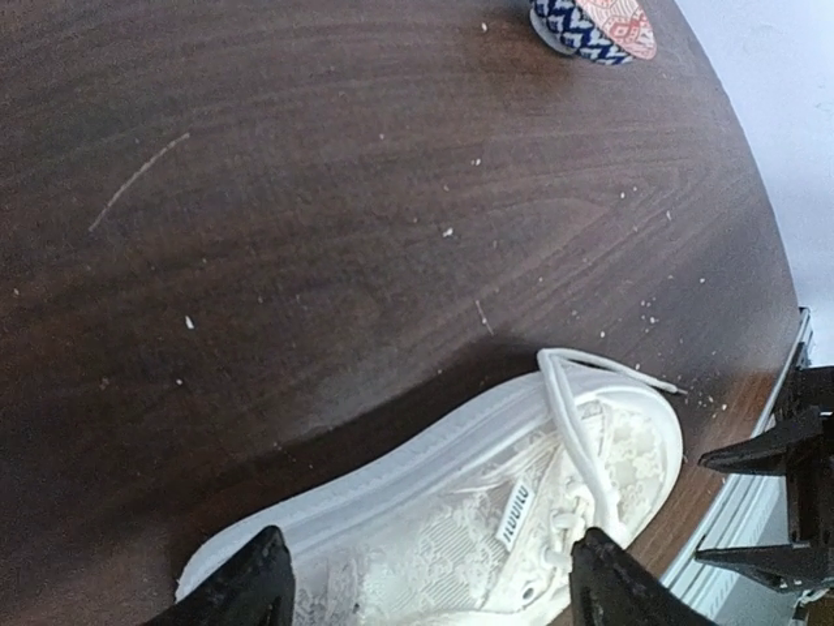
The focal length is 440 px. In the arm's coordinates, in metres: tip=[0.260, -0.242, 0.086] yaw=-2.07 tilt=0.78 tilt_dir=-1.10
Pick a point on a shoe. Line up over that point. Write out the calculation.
Shoe: pixel (456, 531)
Where the gripper would land: (365, 514)
Gap right in the picture ≈ 0.026 m
Gap up in the picture ≈ -0.005 m
Picture right, in the arm's axes = (cos(yaw), sin(yaw)) = (cos(-2.07), sin(-2.07)) = (-0.479, -0.878)
Picture up, in the arm's axes = (-sin(yaw), cos(yaw)) = (0.878, -0.479)
Move = gap right × picture right + gap up × picture up = 0.026 × (-0.479, -0.878) + (-0.005) × (0.878, -0.479) = (-0.017, -0.020) m
Goal = tip + move = (0.260, -0.242) + (-0.017, -0.020) = (0.243, -0.262) m
Distance to move = √((-0.017)² + (-0.020)²) = 0.026 m
Lined up before the move (within 0.02 m)? 0.026 ≥ 0.02, so no
